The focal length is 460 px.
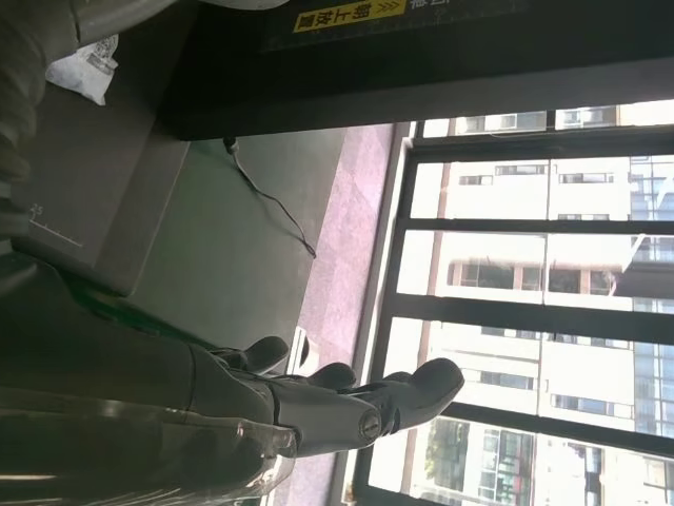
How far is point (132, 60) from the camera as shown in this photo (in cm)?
28.5

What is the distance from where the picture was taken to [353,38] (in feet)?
0.858

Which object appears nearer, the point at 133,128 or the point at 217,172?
the point at 133,128

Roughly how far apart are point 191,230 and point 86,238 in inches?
4.60

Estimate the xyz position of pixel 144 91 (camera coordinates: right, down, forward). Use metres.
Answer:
(-0.125, -0.105, 0.295)

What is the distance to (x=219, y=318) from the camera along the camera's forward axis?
1.357ft

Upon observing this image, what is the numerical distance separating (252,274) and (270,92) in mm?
221

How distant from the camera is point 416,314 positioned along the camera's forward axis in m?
2.005

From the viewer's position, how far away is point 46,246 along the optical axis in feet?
0.788

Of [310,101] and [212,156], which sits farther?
[212,156]

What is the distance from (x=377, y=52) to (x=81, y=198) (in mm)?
185

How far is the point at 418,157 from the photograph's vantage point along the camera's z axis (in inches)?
90.67

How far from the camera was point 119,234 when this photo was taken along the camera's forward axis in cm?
28.1

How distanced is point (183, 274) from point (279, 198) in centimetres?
16.0

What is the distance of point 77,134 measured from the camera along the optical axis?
25.4 cm

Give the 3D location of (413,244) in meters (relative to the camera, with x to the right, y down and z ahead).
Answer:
(0.359, -0.041, 2.135)

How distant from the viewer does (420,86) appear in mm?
231

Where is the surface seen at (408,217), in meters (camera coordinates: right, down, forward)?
(0.340, -0.168, 2.174)

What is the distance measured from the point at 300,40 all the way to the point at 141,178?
0.134 meters

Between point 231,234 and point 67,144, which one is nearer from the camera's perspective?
point 67,144

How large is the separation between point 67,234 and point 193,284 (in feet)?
0.450
